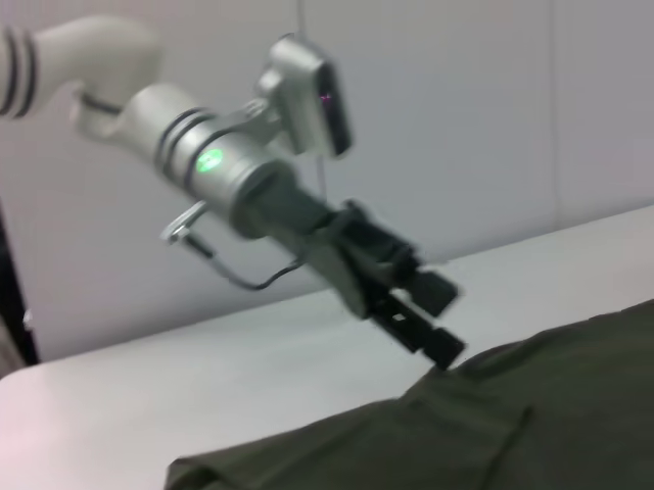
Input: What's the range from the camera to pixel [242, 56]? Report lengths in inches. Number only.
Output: 31.3
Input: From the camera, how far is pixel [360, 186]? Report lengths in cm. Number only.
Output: 88.2
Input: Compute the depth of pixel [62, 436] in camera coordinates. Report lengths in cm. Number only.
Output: 57.1
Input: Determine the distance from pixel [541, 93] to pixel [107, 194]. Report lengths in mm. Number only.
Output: 637
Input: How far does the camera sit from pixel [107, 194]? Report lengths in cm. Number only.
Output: 78.4
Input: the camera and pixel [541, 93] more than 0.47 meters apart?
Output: Yes.
